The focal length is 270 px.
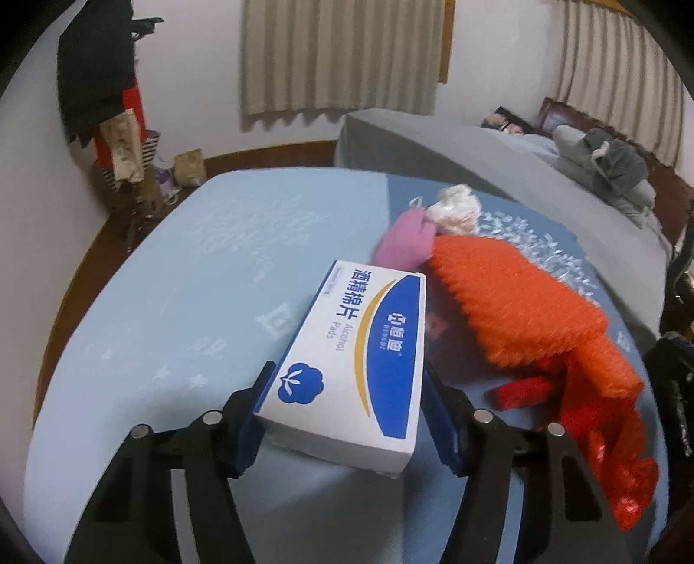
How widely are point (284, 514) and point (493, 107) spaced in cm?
325.5

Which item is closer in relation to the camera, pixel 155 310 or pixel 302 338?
pixel 302 338

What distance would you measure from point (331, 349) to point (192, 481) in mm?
71

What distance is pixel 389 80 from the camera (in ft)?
4.992

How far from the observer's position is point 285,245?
9.00 inches

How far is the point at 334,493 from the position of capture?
10.1cm

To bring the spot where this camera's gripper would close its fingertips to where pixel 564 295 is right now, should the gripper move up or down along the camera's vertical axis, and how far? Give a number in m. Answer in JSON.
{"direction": "up", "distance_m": 0.035}

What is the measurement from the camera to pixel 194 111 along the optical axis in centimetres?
125.5

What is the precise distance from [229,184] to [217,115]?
1.665 meters

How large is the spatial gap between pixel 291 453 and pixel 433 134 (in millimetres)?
1157

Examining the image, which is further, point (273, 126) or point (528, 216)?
point (273, 126)

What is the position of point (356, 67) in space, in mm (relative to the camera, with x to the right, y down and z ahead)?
(71, -1647, 1395)

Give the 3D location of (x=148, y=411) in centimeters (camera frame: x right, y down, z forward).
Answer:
(-11.8, 6.9, 11.5)

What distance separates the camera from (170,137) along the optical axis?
1.306m

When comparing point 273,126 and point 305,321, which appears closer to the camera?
point 305,321

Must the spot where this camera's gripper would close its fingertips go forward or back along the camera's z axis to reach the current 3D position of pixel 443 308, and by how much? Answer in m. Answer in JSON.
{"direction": "forward", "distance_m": 0.056}

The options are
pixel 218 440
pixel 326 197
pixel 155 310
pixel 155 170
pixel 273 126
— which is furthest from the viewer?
pixel 273 126

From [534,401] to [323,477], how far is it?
0.421 feet

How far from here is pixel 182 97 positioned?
1.139 m

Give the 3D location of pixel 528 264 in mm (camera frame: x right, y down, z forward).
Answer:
(141, -24, 171)

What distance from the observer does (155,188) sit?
47.93 inches

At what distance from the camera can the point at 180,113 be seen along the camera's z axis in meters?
1.218

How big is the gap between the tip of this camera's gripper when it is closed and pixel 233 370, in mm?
69

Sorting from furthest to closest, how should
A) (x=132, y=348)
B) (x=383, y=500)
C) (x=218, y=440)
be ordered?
(x=132, y=348) > (x=383, y=500) > (x=218, y=440)

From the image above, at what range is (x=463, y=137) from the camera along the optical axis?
985mm

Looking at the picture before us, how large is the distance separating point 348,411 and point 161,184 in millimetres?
1916

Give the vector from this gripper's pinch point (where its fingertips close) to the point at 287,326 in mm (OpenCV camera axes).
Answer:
(-38, -15, 39)
